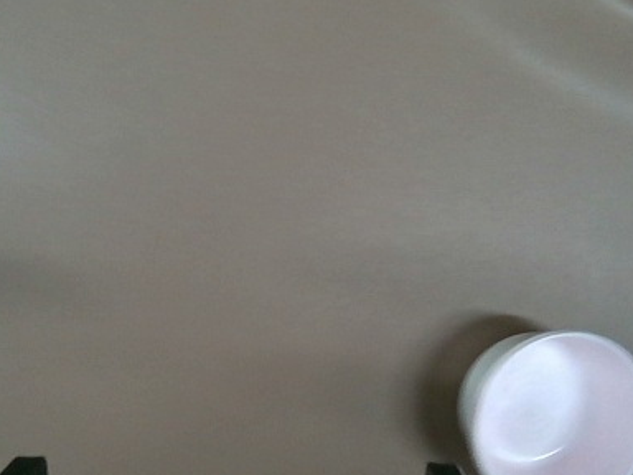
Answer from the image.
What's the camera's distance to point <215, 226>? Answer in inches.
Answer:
It's 16.1 in away.
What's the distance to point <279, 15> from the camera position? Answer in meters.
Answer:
I'd estimate 0.409 m.
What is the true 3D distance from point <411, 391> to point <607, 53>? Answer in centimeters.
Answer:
26.4 cm
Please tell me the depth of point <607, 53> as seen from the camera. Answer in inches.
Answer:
I'd estimate 17.6 in.
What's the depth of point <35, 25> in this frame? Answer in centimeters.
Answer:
Roughly 38.4 cm from the viewpoint.
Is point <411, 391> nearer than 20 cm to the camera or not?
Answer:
No
